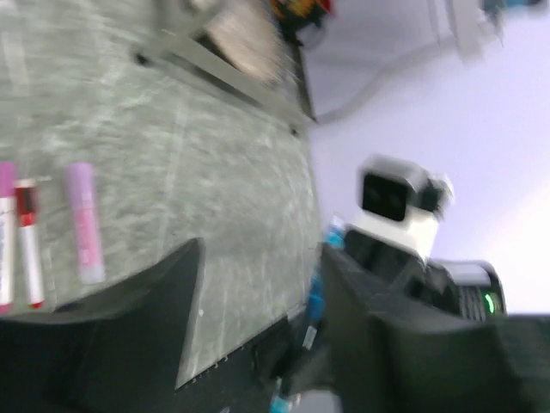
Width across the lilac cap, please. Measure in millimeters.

Around 24 mm

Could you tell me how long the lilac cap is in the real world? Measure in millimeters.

Around 44 mm

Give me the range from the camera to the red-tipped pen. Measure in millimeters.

Around 285 mm

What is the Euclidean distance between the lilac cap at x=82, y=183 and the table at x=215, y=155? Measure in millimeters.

Around 226 mm

